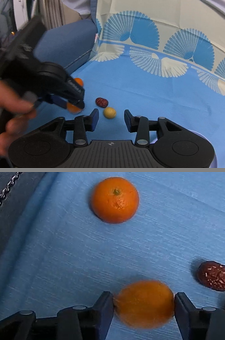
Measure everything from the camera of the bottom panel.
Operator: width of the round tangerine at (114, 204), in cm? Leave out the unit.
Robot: 4.0
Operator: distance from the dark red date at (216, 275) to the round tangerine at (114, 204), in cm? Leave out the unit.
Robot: 10.0
